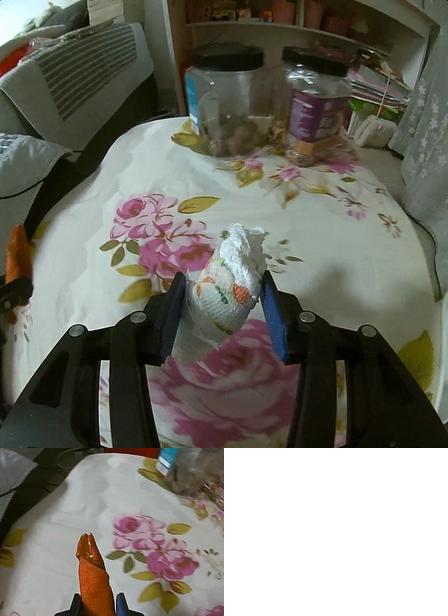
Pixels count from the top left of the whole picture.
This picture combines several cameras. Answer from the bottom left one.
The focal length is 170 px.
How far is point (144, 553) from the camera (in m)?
0.247
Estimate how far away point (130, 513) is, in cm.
27.9
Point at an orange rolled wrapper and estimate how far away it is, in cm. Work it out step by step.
Position in the image: (96, 590)
Opposite edges: (80, 596), (112, 591)
Size in the image = √((112 − 80)² + (596 − 591)²) = 32 px
Real size ≈ 2.2 cm
Distance = focal length × real size / size in the image = 170 × 2.2 / 32 = 11.7 cm
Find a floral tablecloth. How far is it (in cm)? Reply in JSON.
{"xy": [80, 496], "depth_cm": 30.2}
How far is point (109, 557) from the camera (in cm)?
24.4
